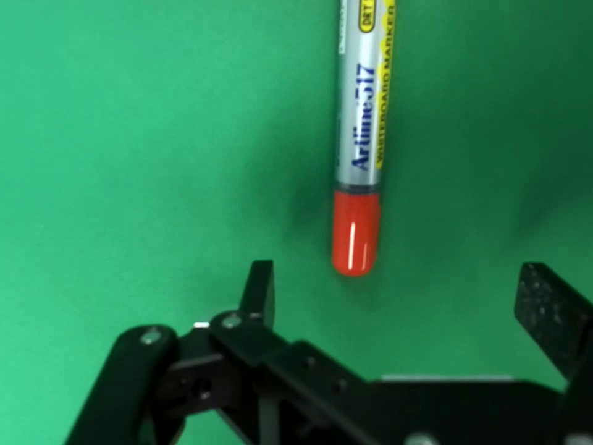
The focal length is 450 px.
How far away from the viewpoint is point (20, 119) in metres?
0.179

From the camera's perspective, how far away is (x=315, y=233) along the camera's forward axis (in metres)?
0.191

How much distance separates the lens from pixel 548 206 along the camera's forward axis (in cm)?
18.2

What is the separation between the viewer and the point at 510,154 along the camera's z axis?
0.576ft

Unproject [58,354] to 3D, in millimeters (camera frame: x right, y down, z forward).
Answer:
(-112, 62, 218)

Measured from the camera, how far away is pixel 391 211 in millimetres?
186

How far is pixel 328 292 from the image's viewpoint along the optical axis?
200 mm

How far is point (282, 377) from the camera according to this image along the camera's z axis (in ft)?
0.287

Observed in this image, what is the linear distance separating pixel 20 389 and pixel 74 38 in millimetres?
168

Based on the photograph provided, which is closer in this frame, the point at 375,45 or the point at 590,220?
the point at 375,45

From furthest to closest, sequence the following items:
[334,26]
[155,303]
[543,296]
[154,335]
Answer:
[155,303] > [334,26] > [543,296] > [154,335]

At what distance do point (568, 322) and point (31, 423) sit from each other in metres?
0.248

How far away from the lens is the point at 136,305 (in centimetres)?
20.6

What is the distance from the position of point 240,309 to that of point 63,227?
0.362 feet

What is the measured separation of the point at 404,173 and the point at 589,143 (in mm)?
72

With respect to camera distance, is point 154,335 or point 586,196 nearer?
point 154,335

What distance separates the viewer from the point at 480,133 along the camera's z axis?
0.568ft

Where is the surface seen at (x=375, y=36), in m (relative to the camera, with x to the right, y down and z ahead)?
(0.026, -0.061, 0.148)

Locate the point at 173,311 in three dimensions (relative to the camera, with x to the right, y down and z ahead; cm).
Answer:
(-5.5, 4.0, 20.6)

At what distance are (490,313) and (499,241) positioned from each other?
3.5 cm

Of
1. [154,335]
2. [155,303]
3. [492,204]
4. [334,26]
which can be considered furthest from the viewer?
[155,303]

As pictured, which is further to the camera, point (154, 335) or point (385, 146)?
point (385, 146)

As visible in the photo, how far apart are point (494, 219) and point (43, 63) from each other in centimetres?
18.5
